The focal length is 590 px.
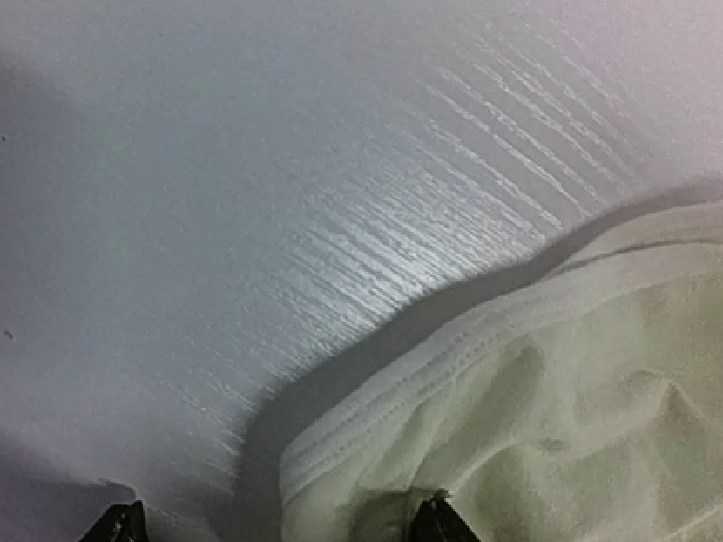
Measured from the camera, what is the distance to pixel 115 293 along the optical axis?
0.092 metres

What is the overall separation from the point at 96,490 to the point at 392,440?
0.053 m

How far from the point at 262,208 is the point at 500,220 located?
45mm

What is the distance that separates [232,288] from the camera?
9.7 centimetres

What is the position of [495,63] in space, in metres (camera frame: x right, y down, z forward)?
(0.027, -0.039, 0.109)

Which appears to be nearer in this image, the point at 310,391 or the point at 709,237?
the point at 310,391

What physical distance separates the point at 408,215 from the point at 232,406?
0.149 ft

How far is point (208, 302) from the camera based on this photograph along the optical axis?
0.317 feet

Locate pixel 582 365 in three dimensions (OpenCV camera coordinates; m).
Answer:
(0.045, 0.019, 0.113)

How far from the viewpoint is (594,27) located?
0.115m

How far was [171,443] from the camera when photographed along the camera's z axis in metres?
0.096

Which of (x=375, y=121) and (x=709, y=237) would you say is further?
(x=709, y=237)

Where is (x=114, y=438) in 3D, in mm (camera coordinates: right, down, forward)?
(-42, 29, 93)

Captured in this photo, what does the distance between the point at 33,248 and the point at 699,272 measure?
13.8 centimetres

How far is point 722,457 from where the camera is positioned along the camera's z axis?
12.6cm

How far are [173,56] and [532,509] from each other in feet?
0.358

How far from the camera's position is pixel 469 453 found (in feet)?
0.347

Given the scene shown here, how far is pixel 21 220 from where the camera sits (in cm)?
8.7

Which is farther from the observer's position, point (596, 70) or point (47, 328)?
point (596, 70)

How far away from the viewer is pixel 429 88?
105 millimetres

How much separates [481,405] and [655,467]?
0.053 metres
